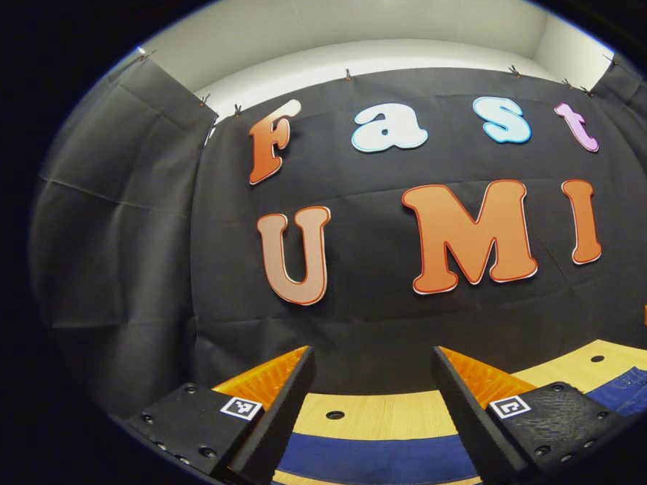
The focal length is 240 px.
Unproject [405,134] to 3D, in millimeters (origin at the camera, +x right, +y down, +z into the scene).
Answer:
(256, -420, 670)

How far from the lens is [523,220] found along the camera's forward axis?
48.5cm

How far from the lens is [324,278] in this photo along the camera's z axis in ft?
2.228

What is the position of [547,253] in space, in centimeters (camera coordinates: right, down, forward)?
(65.2, 3.1, 44.3)

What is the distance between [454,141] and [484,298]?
583mm

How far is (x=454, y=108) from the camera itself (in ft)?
2.059

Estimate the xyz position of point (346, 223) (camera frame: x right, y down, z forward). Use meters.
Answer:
(0.068, -0.064, 0.683)

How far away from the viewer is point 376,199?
0.655 m

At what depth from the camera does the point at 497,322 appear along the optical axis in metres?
0.490

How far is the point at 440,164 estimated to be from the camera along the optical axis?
2.023 feet

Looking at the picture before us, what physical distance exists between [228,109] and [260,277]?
1.179 m

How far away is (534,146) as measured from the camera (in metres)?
0.486

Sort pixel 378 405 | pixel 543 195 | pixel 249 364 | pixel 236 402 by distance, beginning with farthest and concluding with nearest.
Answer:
pixel 249 364 > pixel 378 405 > pixel 543 195 > pixel 236 402

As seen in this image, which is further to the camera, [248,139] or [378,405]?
[248,139]

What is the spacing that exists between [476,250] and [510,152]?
419mm

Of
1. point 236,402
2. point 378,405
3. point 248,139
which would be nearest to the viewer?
point 236,402

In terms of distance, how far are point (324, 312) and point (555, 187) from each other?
90.6cm

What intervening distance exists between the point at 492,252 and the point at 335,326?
20.98 inches

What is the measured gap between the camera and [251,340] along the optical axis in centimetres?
77.7

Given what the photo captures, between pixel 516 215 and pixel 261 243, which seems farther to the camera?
pixel 261 243

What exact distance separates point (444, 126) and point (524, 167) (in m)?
0.324

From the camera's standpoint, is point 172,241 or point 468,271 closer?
point 468,271

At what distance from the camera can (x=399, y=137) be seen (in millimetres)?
674
